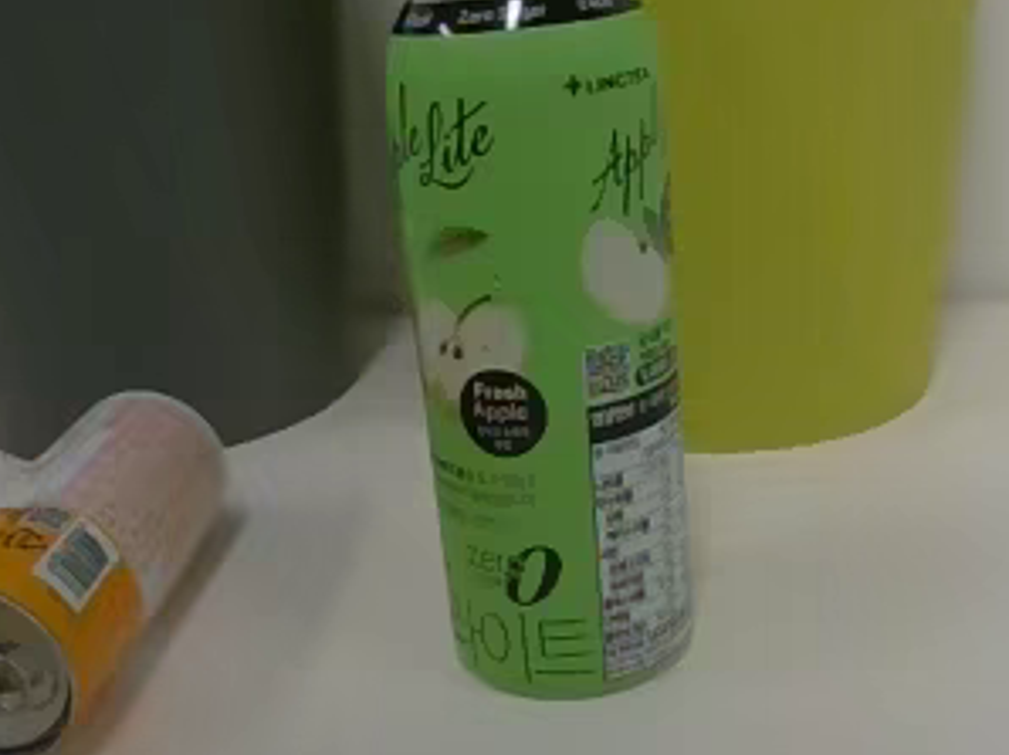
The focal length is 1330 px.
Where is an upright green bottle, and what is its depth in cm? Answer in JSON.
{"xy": [546, 282], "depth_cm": 28.8}
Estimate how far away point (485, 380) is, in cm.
30.0
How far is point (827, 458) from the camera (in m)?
0.459
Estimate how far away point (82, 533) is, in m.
0.342
